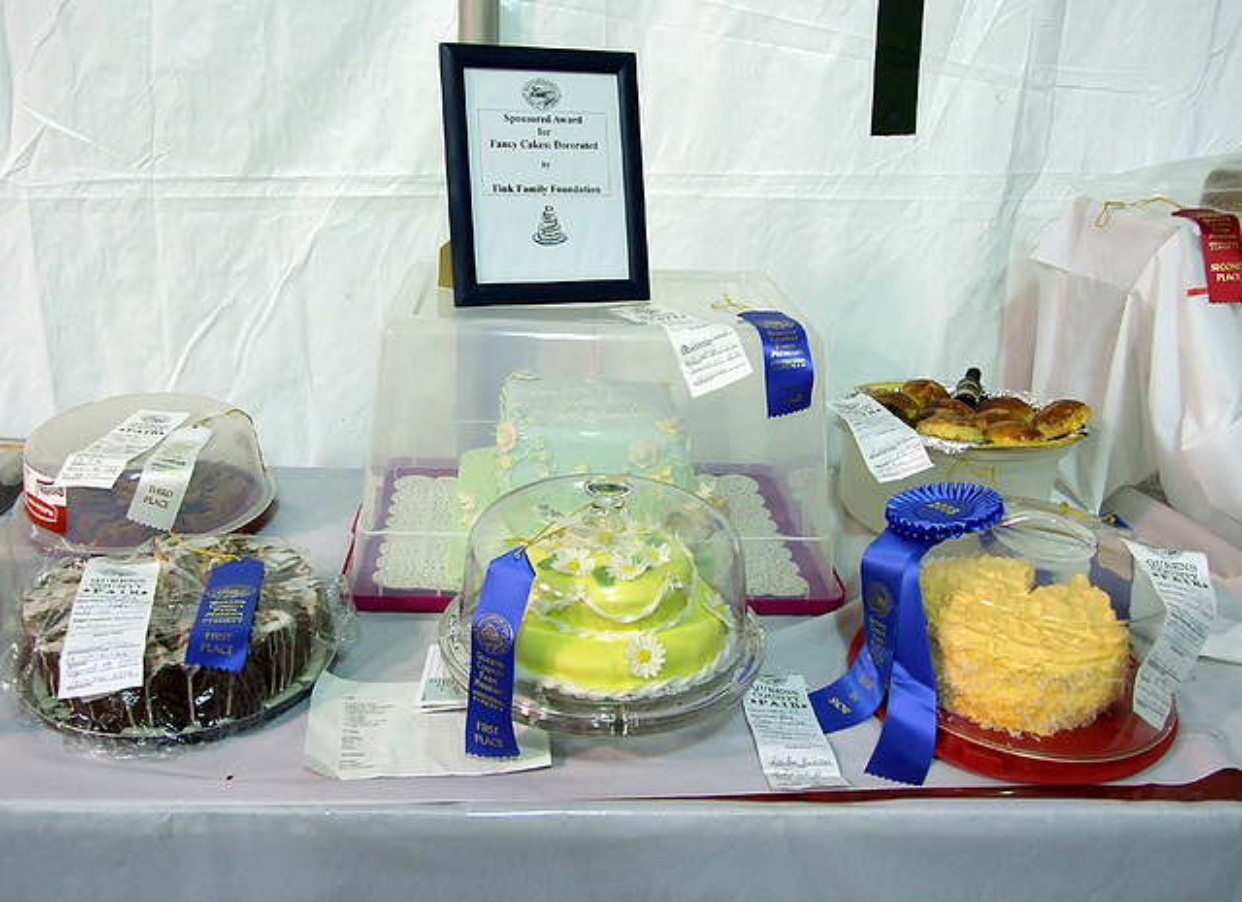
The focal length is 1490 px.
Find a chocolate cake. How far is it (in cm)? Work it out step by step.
Position in the image: (167, 641)
Opposite edges: (20, 676), (330, 617)
Apparent span = √((330 - 20)² + (676 - 617)²) = 316 px
Actual span ≈ 27.6 cm
Depth = focal length × actual span / apparent span = 1490 × 27.6 / 316 = 130.1 cm
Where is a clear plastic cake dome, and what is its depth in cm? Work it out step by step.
Position in the image: (616, 604)
Opposite edges: (468, 553), (759, 658)
Apparent span = √((759 - 468)² + (658 - 553)²) = 309 px
Actual span ≈ 26.8 cm
Depth = focal length × actual span / apparent span = 1490 × 26.8 / 309 = 129.2 cm
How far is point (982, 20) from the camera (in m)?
1.912
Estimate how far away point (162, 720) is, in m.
1.264
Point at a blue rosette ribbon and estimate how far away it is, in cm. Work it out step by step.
Position in the image: (901, 627)
Opposite edges: (866, 771), (940, 483)
Apparent span = √((940 - 866)² + (771 - 483)²) = 297 px
Actual span ≈ 26.6 cm
Depth = focal length × actual span / apparent span = 1490 × 26.6 / 297 = 133.4 cm
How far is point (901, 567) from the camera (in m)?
1.321
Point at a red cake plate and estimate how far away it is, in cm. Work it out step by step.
Position in the image: (1056, 751)
Opposite edges: (878, 712), (1165, 747)
Apparent span = √((1165 - 878)² + (747 - 712)²) = 289 px
Actual span ≈ 25.0 cm
Depth = focal length × actual span / apparent span = 1490 × 25.0 / 289 = 128.9 cm
